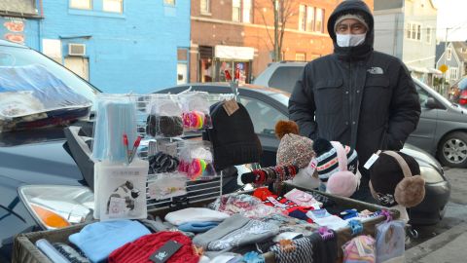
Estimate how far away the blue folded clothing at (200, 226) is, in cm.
190.3
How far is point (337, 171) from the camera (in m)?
2.438
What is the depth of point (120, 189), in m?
1.840
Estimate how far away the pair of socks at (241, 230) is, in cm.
177.5
